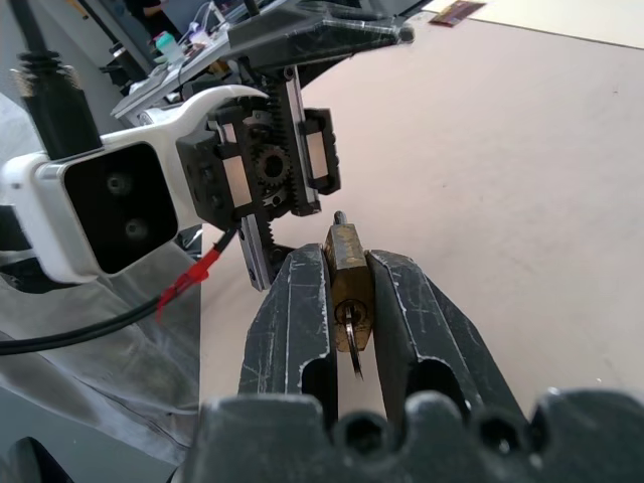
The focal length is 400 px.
Question: Camera distance of pixel (299, 148)?
Answer: 161 millimetres

Question: camera to pixel (350, 42) distance pls
Answer: 112 millimetres

Question: What's the camera depth reading for pixel (257, 24)?
Answer: 141 millimetres

Question: If I drew a straight line from pixel (448, 306) to pixel (350, 42), how long would it be?
Answer: 80 millimetres

